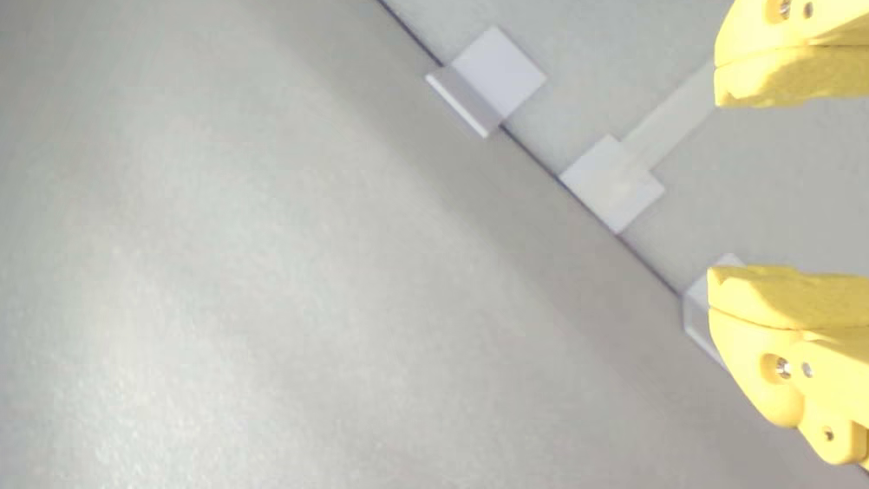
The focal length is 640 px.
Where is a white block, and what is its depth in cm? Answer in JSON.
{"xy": [493, 78], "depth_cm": 62.5}
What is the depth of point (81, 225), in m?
0.385
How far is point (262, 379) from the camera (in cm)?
38.1
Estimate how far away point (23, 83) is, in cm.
41.6
